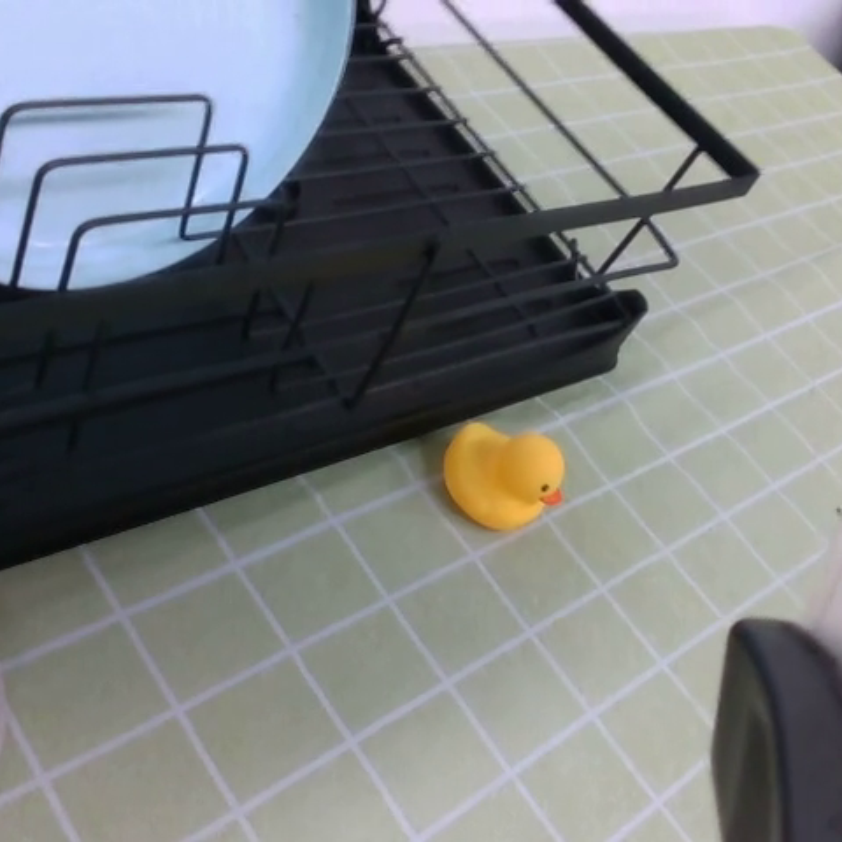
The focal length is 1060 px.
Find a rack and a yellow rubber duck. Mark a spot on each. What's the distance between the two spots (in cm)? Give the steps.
Rack: at (302, 385), depth ≈ 45.4 cm
Yellow rubber duck: at (502, 478), depth ≈ 45.6 cm
Offset in the image plane ≈ 9.5 cm
Depth offset = 45.6 - 45.4 = 0.2 cm
Straight-line distance = sqrt(offset in the image plane^2 + depth offset^2) = sqrt(9.5^2 + 0.2^2) = 9.5 cm
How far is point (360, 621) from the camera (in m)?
0.42
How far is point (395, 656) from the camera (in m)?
0.41
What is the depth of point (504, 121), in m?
0.72
